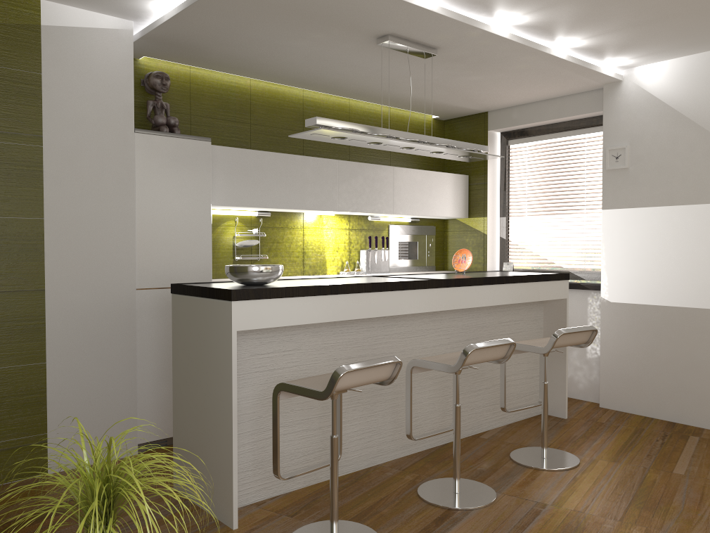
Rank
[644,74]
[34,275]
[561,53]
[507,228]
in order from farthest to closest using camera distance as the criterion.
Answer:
[507,228], [644,74], [561,53], [34,275]

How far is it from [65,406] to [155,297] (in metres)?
0.83

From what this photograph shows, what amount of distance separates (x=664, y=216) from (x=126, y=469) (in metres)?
4.48

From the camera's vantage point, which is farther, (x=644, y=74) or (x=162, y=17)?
(x=644, y=74)

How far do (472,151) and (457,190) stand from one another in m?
1.92

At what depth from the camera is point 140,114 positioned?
4.45 meters

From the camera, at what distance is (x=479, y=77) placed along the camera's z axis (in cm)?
491

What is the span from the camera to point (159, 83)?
170 inches

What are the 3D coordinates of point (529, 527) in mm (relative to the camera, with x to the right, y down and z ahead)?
(832, 1240, 2965)

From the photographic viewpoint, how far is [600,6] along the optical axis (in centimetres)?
368

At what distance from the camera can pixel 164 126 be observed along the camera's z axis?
13.9 ft

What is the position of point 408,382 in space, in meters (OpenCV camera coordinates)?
(0.29, 0.62, 3.35)

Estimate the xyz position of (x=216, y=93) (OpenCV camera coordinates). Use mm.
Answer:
(-1073, -1340, 4825)

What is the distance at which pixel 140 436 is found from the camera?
4022 mm

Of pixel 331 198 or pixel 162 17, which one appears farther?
pixel 331 198

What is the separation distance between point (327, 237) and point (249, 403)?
8.40 ft

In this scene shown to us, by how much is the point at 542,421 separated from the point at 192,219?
2633 mm

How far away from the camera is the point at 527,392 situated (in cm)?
485

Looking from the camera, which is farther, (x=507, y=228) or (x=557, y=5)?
(x=507, y=228)

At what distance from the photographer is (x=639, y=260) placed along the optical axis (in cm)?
492

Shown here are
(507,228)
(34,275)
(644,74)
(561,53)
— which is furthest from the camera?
(507,228)

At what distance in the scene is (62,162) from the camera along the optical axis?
12.1 ft

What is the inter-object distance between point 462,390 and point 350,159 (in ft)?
8.00
